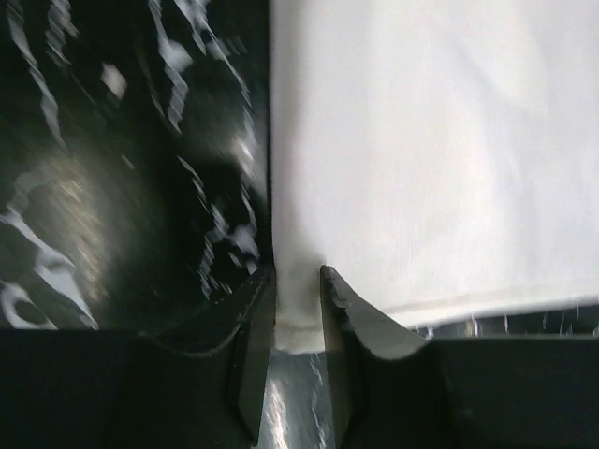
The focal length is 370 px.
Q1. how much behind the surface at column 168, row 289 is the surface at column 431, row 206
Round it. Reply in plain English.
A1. Around 3 cm, I think.

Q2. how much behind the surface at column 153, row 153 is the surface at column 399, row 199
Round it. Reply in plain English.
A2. Around 4 cm, I think.

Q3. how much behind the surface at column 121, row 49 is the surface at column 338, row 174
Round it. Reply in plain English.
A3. Around 3 cm, I think.

